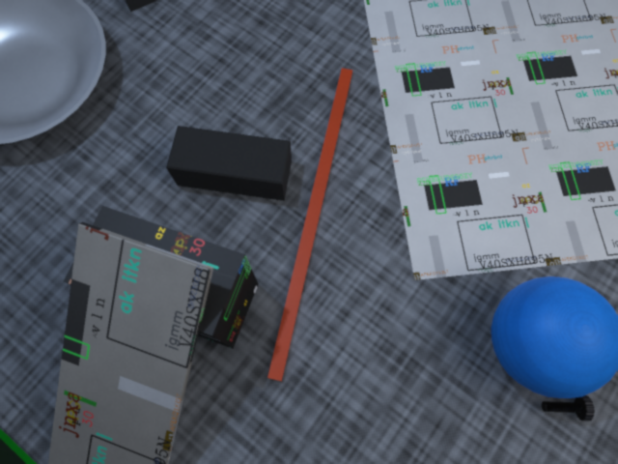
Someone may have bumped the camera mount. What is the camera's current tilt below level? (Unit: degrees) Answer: 71 degrees.
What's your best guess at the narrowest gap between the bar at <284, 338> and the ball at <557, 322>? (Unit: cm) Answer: 11.6 centimeters.
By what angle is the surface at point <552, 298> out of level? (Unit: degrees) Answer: 37 degrees.
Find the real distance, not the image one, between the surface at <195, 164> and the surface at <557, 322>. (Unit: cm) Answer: 22.7 centimeters.
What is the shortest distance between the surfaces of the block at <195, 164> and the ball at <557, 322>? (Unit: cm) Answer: 14.9 centimeters.
